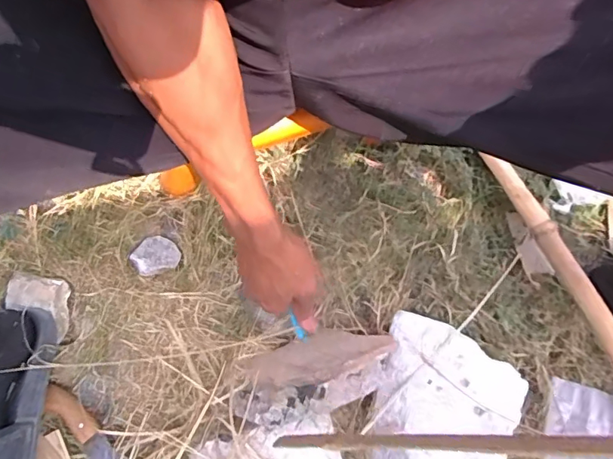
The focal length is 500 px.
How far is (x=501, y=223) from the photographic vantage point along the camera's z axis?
71.8 centimetres

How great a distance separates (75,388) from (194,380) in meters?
0.149

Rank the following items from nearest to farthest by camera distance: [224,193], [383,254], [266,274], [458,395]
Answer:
[224,193] < [266,274] < [458,395] < [383,254]

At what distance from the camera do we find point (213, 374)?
628mm

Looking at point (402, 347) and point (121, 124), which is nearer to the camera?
point (121, 124)

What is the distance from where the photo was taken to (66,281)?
2.018 ft

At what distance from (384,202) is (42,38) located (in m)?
0.488

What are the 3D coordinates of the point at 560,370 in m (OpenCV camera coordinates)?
(0.315, 0.177, 0.690)

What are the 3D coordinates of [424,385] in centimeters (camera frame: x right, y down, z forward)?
(12.8, 17.3, 58.8)

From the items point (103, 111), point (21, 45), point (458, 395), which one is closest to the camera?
point (21, 45)

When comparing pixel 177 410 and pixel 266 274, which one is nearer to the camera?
pixel 266 274

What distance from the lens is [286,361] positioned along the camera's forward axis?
1.972 ft

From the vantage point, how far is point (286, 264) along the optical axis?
0.437 m

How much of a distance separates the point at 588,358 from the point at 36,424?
0.674 m

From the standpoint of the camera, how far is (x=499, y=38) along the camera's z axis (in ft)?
1.098

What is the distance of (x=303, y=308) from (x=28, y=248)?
1.230 feet

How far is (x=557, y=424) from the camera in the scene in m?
0.631

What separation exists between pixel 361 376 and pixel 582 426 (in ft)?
0.918

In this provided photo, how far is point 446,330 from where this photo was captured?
60.6 centimetres

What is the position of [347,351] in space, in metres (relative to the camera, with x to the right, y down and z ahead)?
(0.043, 0.137, 0.582)

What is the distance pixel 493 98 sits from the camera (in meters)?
0.345

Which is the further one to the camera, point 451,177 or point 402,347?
point 451,177

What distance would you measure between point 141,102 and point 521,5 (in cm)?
25.5
